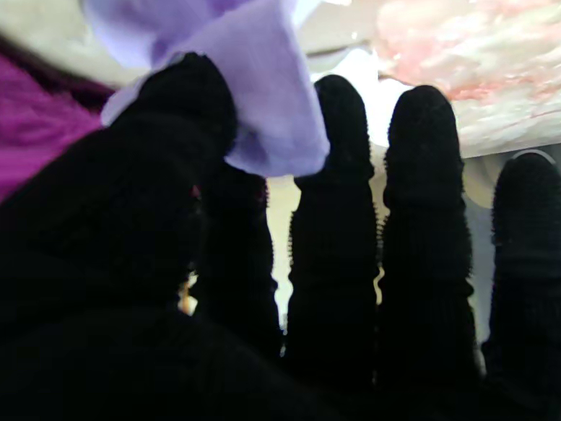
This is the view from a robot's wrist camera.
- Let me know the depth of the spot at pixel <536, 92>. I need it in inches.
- Close to 12.1 inches.
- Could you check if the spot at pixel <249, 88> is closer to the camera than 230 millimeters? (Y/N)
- Y
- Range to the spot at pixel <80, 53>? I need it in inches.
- 7.0 inches or so.
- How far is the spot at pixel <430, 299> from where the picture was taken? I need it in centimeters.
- Close to 9.7 centimeters.
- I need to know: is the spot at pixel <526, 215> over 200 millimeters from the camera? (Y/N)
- N
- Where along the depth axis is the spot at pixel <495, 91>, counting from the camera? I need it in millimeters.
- Estimated at 292 millimeters.
